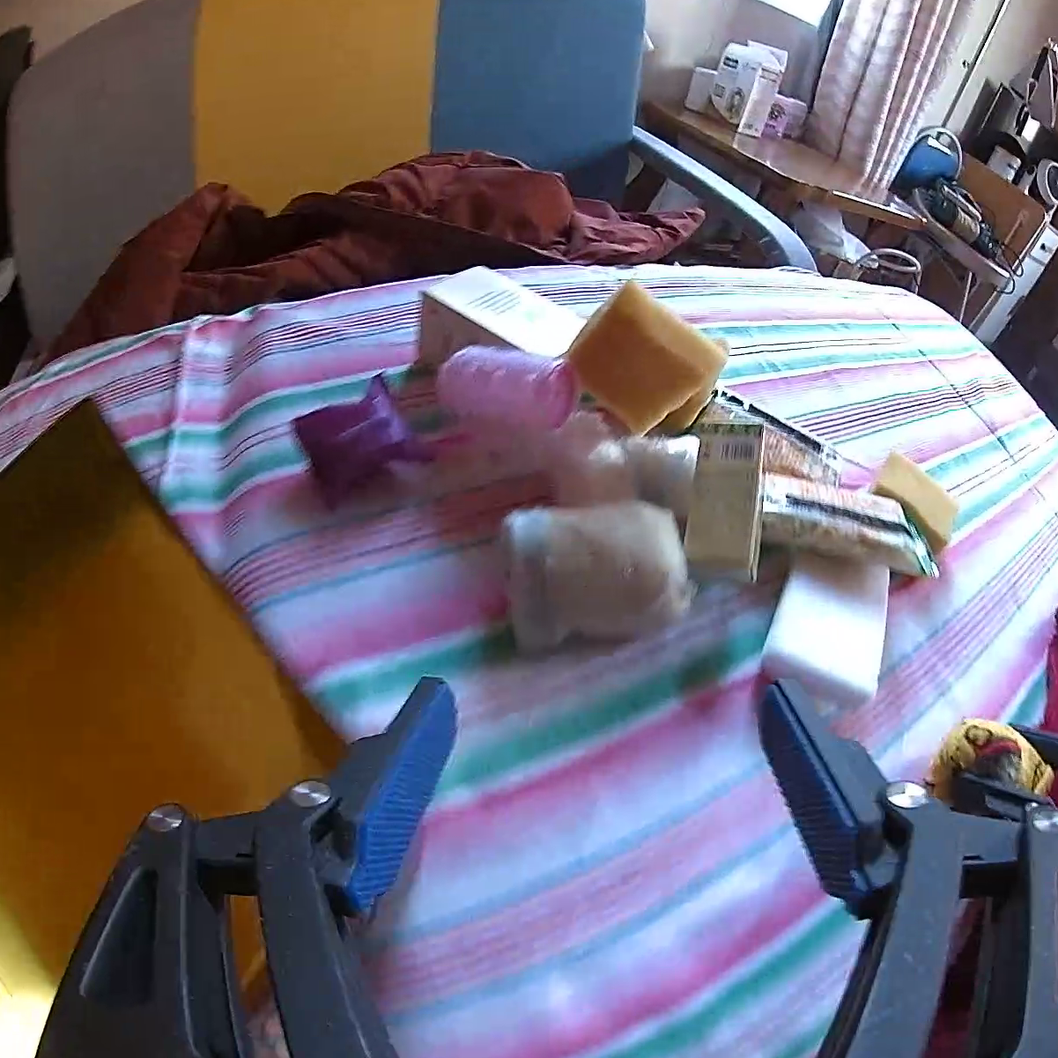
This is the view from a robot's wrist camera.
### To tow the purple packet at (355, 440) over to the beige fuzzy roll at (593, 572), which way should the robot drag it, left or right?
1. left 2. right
2

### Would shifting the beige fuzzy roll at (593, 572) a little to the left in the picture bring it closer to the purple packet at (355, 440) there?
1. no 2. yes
2

